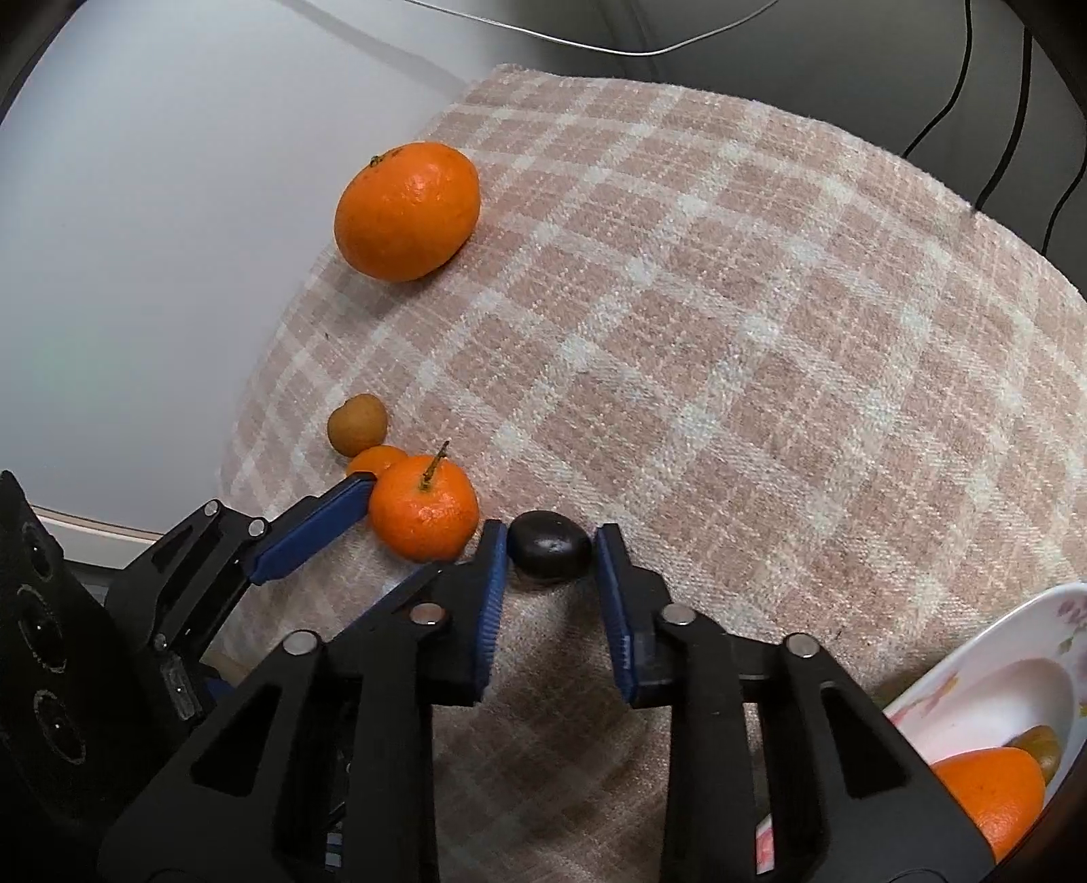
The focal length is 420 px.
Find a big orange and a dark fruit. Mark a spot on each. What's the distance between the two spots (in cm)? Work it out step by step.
Big orange: at (409, 210), depth ≈ 14.9 cm
Dark fruit: at (549, 547), depth ≈ 11.8 cm
Offset across the image ≈ 13.7 cm
Depth offset = 14.9 - 11.8 = 3.1 cm
Distance = √(offset across the image² + depth offset²) = √(13.7² + 3.1²) = 14.0 cm
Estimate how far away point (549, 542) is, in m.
0.118
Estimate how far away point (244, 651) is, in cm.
18.3
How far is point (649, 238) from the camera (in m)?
0.145
